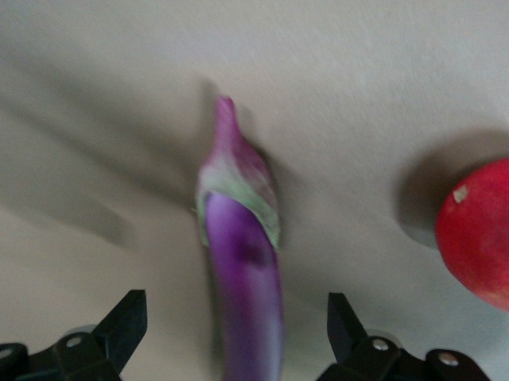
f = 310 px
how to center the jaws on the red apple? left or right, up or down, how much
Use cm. 11.0cm to the right, 5.1cm up
